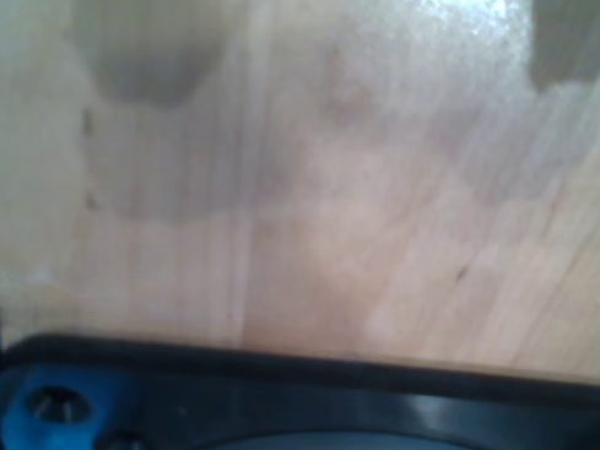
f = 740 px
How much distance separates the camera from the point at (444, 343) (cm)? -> roughly 13.6 cm
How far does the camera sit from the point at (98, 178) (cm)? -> roughly 11.3 cm
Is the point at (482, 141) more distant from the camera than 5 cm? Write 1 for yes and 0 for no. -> 1
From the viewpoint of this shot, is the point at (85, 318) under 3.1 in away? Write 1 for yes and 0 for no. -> 0
